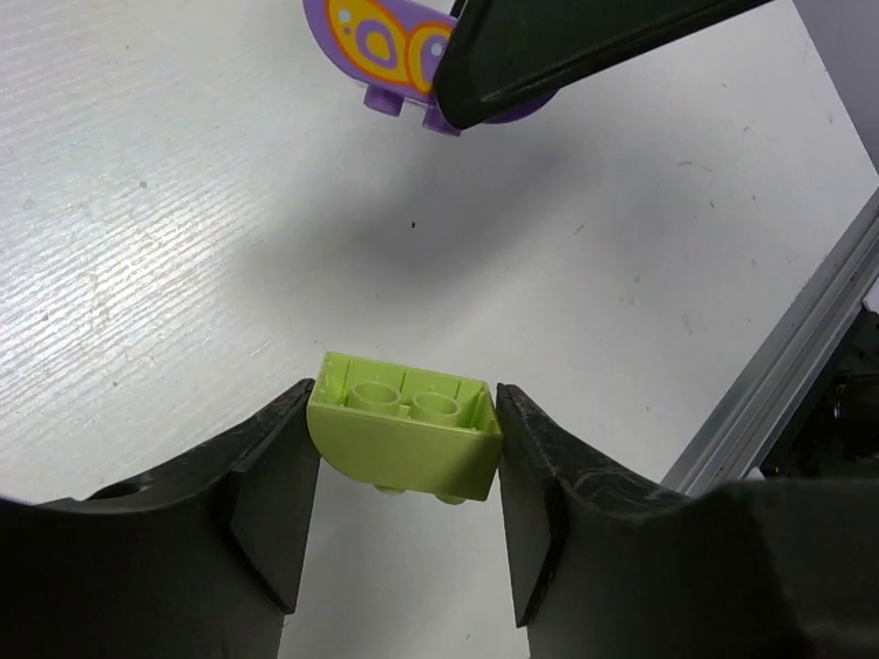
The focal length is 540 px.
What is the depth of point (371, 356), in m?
0.258
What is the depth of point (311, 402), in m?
0.124
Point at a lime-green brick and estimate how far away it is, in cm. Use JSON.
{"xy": [408, 441], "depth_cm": 12.6}
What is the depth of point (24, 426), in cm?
19.5
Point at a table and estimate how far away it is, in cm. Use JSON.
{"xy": [151, 232], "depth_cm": 22.1}
